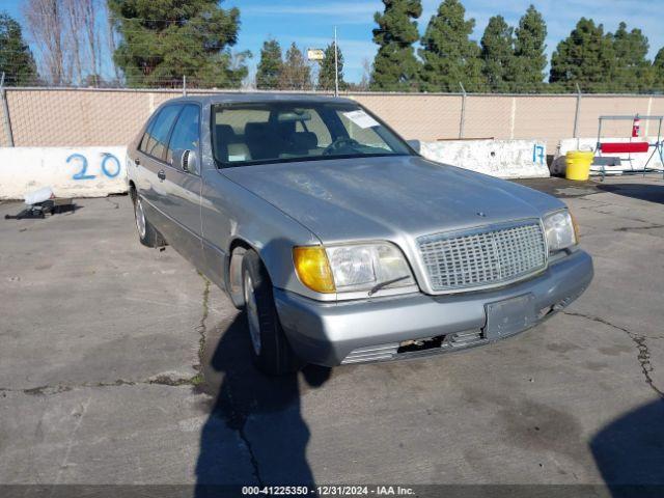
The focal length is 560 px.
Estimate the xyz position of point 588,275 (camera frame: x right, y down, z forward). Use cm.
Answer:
(155, 16, 338)

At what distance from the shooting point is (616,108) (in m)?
20.6

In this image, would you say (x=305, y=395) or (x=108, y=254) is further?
(x=108, y=254)

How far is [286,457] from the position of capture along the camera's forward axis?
2604 mm

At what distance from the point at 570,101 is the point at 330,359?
759 inches

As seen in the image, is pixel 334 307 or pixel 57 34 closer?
pixel 334 307

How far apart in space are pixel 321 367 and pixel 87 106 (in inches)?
534

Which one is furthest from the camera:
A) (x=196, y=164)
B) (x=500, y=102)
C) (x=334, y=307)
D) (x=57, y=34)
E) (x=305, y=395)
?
(x=57, y=34)

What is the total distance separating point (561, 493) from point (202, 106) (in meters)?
3.50

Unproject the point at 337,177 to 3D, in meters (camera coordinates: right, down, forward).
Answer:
(0.04, -0.45, 3.55)

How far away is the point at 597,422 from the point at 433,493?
1057 millimetres

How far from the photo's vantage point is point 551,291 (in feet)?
10.00

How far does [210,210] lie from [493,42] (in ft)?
103

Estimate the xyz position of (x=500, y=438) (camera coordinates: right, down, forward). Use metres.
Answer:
(0.83, 0.93, 2.74)

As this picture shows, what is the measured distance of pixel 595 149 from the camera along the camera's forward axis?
13.0m

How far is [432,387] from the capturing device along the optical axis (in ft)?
10.6

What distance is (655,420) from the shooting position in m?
2.86

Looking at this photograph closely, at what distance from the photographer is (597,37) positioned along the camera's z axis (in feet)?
104

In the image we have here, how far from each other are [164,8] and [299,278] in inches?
892

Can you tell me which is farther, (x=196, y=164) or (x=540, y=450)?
(x=196, y=164)

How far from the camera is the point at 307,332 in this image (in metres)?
2.64

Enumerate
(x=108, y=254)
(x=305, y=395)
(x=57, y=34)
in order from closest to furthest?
(x=305, y=395) < (x=108, y=254) < (x=57, y=34)

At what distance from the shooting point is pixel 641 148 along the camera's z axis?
12875 millimetres
